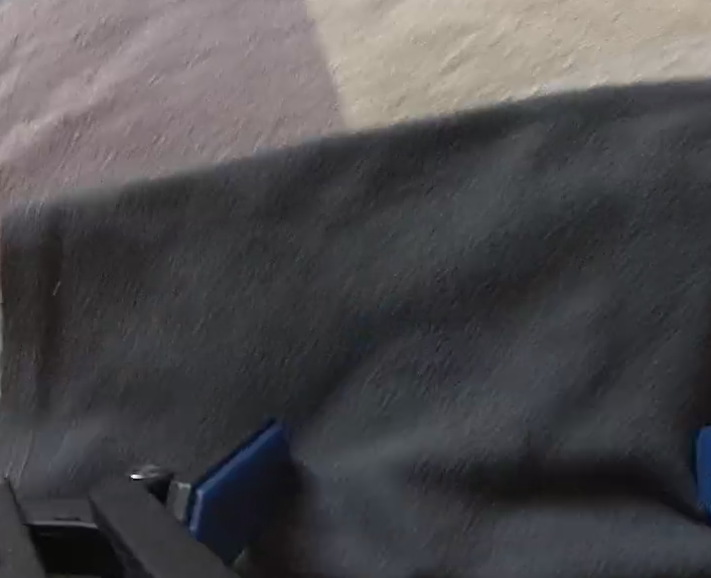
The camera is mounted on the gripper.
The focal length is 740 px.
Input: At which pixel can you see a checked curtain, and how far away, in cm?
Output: This image doesn't seem to have a checked curtain in it.
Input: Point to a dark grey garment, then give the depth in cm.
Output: <648, 284>, 15.3 centimeters
